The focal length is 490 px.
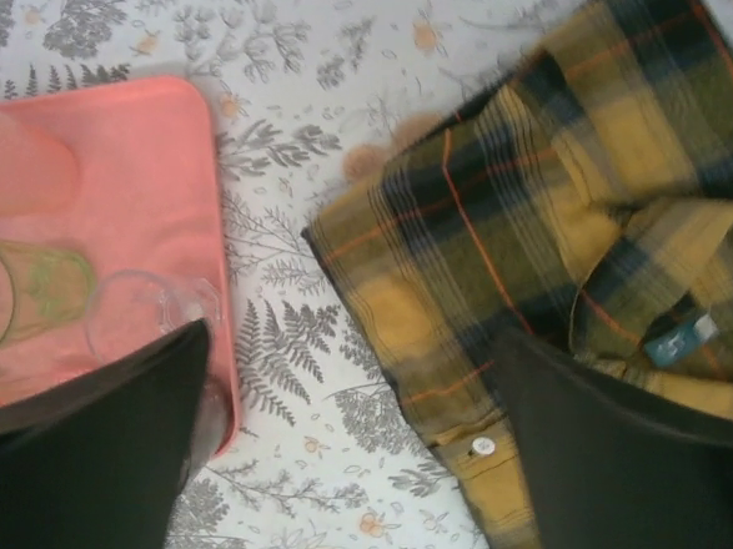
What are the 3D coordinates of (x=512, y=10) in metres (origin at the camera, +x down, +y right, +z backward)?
(-0.163, 0.090, -0.302)

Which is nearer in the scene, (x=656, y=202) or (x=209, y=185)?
(x=656, y=202)

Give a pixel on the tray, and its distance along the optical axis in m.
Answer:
(144, 162), 0.345 m

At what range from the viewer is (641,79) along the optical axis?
0.26 metres

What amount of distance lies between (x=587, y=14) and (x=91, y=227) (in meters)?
0.35

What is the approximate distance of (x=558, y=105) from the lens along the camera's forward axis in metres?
0.25

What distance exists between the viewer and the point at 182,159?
0.34 meters

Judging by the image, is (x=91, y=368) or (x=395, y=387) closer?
(x=395, y=387)

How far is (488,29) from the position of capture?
30.5 centimetres

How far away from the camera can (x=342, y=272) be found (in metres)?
0.30

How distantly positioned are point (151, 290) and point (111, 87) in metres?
0.14

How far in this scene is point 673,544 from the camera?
2.76 inches

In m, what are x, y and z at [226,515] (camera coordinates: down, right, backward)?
(0.175, -0.101, -0.351)

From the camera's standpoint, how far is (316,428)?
0.34 metres

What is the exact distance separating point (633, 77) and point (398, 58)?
0.450ft

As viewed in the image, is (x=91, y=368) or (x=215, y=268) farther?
(x=91, y=368)

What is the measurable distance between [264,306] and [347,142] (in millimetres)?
124

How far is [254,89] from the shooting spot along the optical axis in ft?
1.09
